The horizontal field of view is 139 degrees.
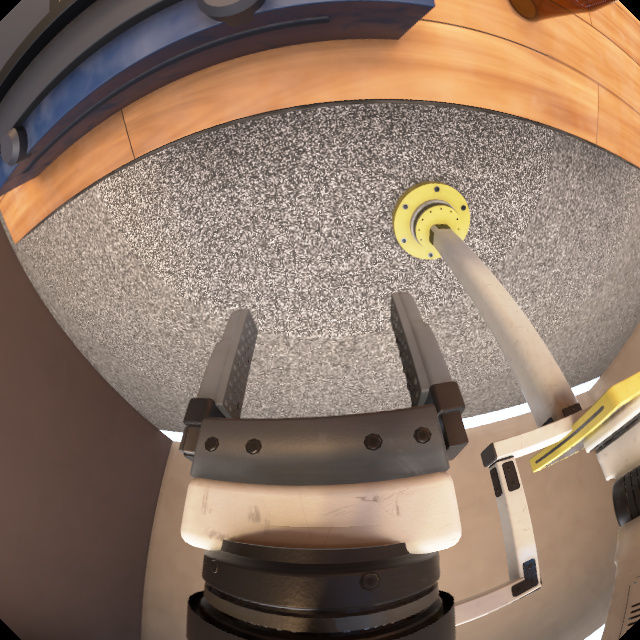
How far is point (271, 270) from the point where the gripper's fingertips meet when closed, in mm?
1144

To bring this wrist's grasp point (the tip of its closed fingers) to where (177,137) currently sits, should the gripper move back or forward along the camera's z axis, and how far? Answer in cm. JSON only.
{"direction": "forward", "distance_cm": 8.0}

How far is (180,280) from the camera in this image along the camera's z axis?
125.3 cm

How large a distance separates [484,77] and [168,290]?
5.018 feet

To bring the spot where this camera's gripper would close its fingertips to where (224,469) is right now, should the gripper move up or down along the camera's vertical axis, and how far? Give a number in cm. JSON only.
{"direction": "down", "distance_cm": 4.3}

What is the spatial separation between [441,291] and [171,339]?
1.674 meters

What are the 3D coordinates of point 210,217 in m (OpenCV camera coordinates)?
(-0.482, -0.451, 1.034)

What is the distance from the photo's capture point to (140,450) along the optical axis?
225.6cm

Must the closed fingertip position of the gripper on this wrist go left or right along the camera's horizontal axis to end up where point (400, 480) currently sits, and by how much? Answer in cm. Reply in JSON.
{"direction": "right", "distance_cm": 1.9}

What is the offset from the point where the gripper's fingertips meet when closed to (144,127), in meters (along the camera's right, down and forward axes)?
(-0.199, -0.214, 0.064)

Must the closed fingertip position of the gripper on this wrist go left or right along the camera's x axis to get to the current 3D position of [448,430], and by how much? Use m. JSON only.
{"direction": "right", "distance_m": 0.039}

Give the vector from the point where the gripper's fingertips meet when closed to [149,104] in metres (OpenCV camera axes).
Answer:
(-0.188, -0.234, 0.047)

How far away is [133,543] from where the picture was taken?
1.586 metres

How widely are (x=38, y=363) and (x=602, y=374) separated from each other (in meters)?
6.249

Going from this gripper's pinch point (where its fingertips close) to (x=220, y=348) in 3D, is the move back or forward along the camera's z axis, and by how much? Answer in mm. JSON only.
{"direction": "back", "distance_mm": 23}

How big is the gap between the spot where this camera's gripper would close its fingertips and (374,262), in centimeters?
112.5

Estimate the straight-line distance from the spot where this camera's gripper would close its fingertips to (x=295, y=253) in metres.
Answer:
1.084

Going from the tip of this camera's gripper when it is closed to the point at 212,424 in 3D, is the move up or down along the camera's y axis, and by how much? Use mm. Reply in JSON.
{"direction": "down", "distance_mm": 34}

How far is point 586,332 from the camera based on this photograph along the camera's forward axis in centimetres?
152.4

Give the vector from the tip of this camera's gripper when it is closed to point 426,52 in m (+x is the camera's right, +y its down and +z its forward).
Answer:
(0.106, -0.263, 0.019)
